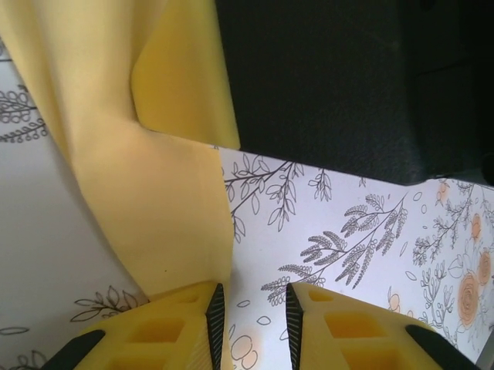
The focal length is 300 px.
Prompt: The yellow paper at (151, 186), left of the hand or right of it?
Response: left

Prompt: To point directly at the yellow paper at (151, 186), which way does the arm need to shift in the wrist camera view, upward or downward?
Response: up

